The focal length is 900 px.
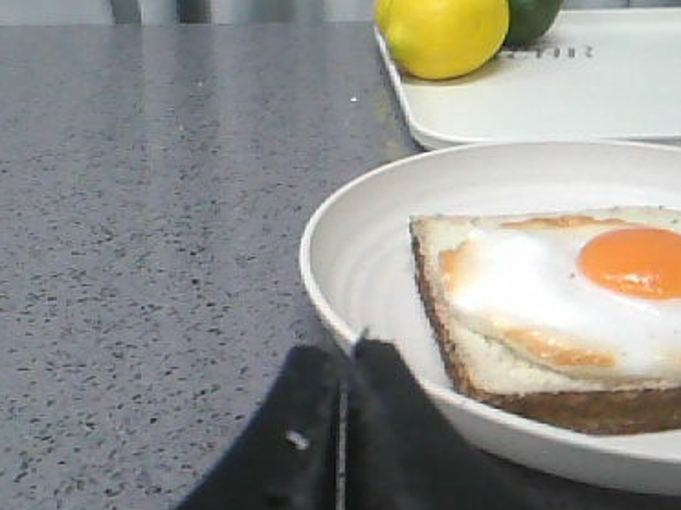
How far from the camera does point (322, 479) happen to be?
0.302 ft

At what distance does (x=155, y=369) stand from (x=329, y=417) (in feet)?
0.583

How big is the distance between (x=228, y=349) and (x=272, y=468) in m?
0.196

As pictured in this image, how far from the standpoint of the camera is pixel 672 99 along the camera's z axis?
50.3cm

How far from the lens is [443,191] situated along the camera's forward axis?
13.98 inches

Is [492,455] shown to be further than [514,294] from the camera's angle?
No

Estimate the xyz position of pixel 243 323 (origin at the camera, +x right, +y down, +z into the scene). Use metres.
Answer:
(-0.032, 0.022, 0.295)

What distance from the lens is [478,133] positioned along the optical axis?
17.90 inches

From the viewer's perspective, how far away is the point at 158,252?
343mm

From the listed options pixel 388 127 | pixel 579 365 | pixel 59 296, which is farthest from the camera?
pixel 388 127

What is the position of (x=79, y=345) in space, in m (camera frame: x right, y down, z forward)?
(-0.082, 0.028, 0.285)

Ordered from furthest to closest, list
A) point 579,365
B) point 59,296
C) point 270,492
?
point 59,296, point 579,365, point 270,492

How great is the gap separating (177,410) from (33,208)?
0.163 m

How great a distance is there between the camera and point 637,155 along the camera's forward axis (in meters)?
0.361

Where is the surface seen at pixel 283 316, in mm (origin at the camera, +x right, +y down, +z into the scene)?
(-19, 20, 300)

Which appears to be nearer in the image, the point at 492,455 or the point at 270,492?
the point at 270,492

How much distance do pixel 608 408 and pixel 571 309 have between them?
0.099 feet

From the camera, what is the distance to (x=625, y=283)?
0.265 meters

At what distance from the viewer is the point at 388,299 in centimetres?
30.0

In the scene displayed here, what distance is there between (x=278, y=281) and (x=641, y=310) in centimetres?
12.5

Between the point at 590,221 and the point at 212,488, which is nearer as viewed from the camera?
the point at 212,488

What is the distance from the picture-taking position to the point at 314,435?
0.097 m
